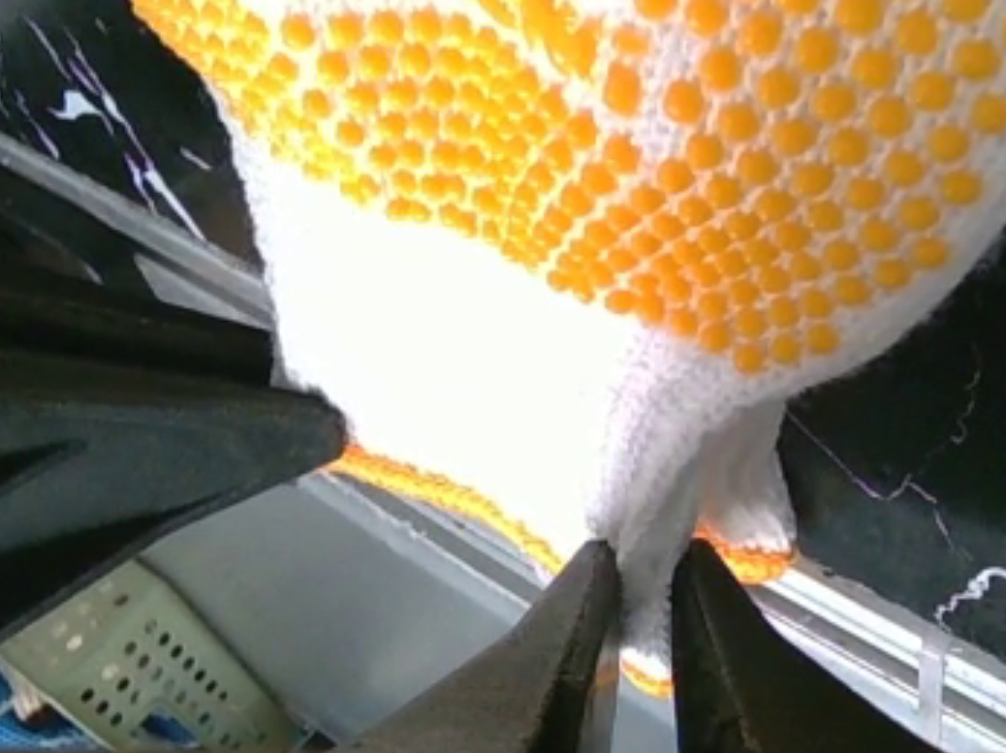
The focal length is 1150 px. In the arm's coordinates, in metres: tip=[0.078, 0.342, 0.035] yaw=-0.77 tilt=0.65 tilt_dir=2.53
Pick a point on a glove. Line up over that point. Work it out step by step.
Glove: pixel (667, 27)
Where the gripper would land: (744, 451)
Error right in the picture ≈ 0.000 m
Error up in the picture ≈ 0.079 m
Picture right, in the arm's axes = (cos(yaw), sin(yaw)) = (cos(-0.77), sin(-0.77)) = (0.718, -0.696)
Picture up, in the arm's axes = (-sin(yaw), cos(yaw)) = (0.696, 0.718)
Move = error right * picture right + error up * picture up = 0.000 * (0.718, -0.696) + 0.079 * (0.696, 0.718) = (0.055, 0.057) m
New position = tip + move = (0.078, 0.342) + (0.055, 0.057) = (0.133, 0.399) m
Length of the move = sqrt(0.055^2 + 0.057^2) = 0.079 m
Lined up before moving (within 0.02 m)? 0.079 >= 0.02, so no
